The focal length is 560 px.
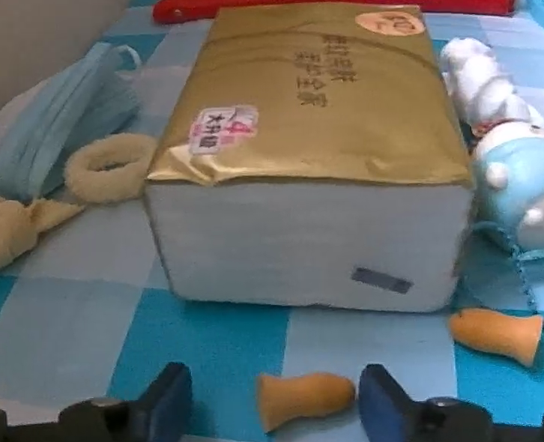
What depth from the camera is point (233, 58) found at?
0.206m

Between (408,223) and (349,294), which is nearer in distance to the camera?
(408,223)

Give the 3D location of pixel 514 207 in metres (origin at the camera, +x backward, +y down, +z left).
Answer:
(-0.184, -0.005, -0.085)

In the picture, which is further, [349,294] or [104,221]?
[104,221]

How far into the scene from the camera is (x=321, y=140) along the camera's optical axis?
0.163 metres

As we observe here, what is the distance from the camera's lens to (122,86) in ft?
0.908

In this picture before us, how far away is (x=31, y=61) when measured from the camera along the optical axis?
30.6 cm

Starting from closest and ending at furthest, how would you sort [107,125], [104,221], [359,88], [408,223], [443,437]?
[443,437] → [408,223] → [359,88] → [104,221] → [107,125]

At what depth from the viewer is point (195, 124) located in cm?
17.4

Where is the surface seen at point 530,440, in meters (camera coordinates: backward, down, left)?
(-0.087, 0.039, -0.046)

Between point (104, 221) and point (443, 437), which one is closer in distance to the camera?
point (443, 437)

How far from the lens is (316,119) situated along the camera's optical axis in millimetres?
171

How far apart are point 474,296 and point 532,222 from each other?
0.113ft

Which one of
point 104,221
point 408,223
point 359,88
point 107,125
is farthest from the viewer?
point 107,125

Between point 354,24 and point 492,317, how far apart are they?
13.2cm

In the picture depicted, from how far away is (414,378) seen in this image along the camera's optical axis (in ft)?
0.563

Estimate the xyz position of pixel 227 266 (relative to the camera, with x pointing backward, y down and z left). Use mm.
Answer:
(-181, 15, 14)

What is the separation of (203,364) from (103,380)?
0.114 feet

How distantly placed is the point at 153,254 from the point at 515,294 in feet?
0.462

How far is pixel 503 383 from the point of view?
0.547 feet

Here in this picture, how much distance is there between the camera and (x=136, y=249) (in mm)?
222

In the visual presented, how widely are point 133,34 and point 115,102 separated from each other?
0.443ft

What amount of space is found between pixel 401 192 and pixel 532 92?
204 mm
